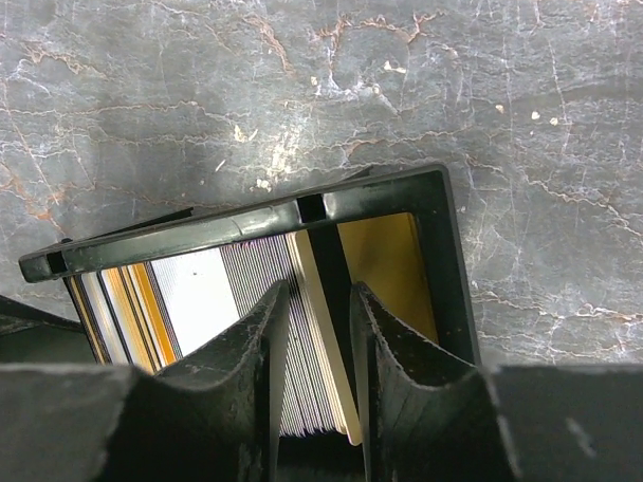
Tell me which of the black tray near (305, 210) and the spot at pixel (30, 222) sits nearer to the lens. The black tray near (305, 210)
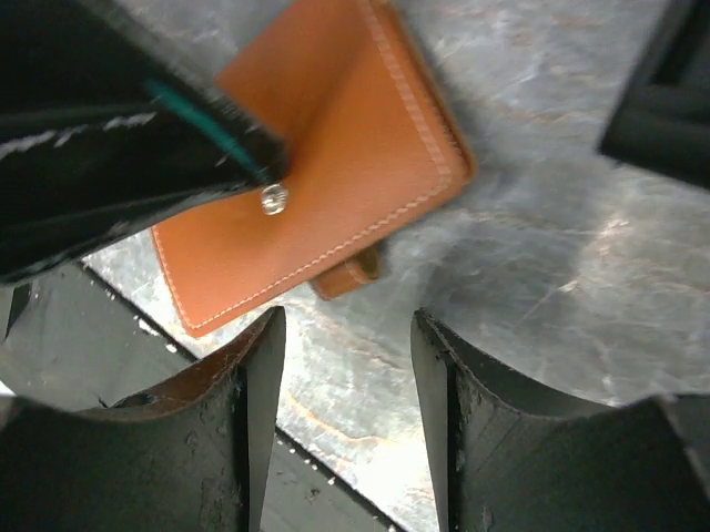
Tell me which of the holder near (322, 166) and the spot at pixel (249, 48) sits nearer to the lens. The holder near (322, 166)
